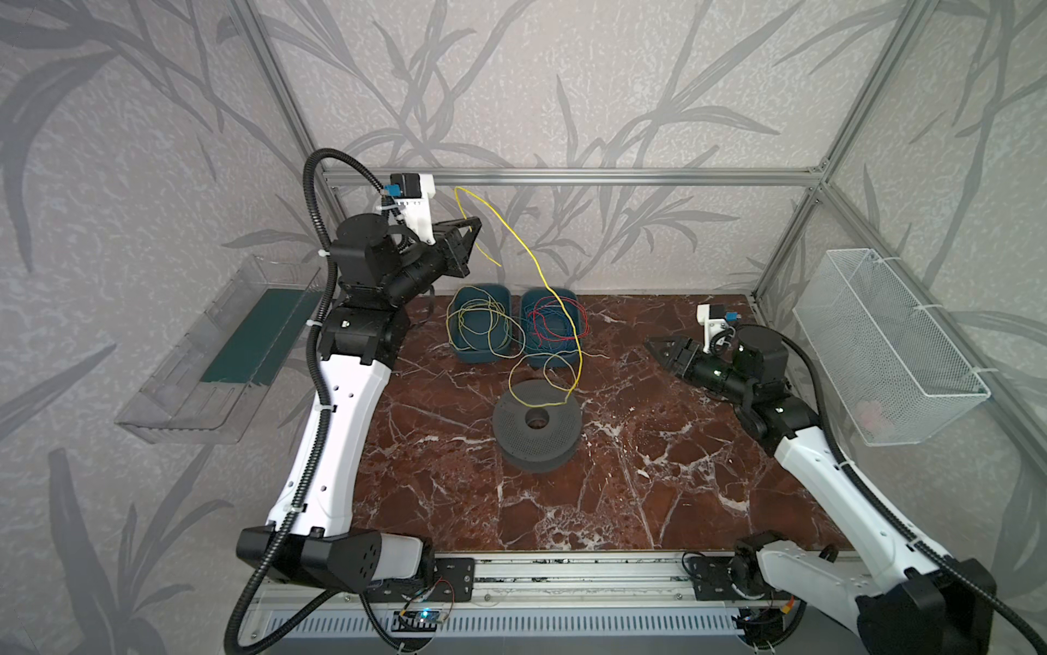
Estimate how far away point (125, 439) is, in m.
0.542
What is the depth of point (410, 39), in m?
0.776
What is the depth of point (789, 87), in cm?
84.1
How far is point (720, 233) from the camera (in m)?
1.122
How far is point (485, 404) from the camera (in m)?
0.999
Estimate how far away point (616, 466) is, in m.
0.893
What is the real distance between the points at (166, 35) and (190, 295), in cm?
38.3
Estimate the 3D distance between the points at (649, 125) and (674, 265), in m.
0.436
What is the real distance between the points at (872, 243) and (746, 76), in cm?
42.8
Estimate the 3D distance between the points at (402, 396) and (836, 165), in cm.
117.8
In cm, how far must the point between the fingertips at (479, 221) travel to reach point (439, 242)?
10.7
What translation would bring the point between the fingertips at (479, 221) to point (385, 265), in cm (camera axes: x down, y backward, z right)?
9.2, 15.3, -8.2
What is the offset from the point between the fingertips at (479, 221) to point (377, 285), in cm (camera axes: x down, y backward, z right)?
11.6, 15.7, -8.9
